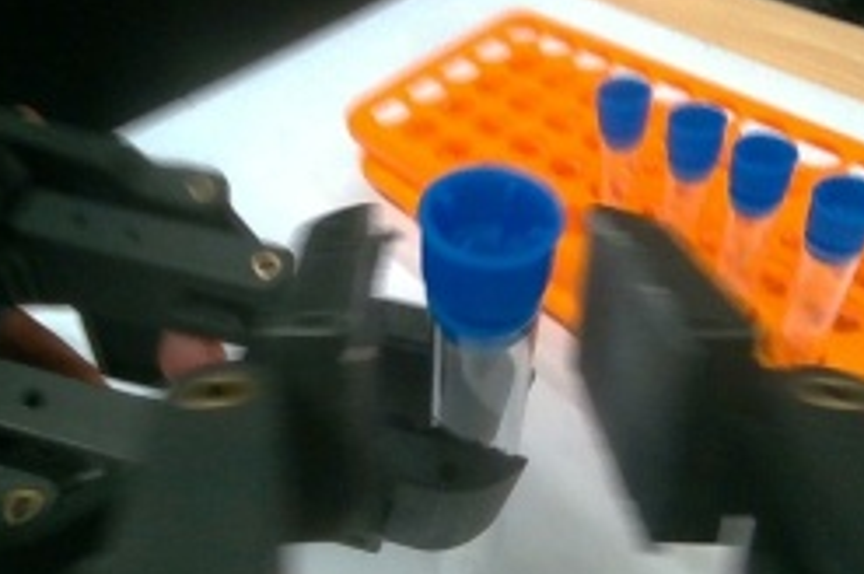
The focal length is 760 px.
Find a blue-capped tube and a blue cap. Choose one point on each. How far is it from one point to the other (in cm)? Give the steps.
Blue-capped tube: pixel (851, 204), depth ≈ 18.1 cm
Blue cap: pixel (491, 215), depth ≈ 7.3 cm
Gap across the image ≈ 9.9 cm
Depth gap = 18.1 - 7.3 = 10.8 cm
Total distance = √(gap across the image² + depth gap²) = √(9.9² + 10.8²) = 14.7 cm
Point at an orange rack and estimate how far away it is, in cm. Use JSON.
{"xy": [491, 103], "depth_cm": 35.2}
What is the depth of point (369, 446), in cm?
10.0
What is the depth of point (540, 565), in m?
0.243
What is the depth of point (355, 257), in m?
0.108
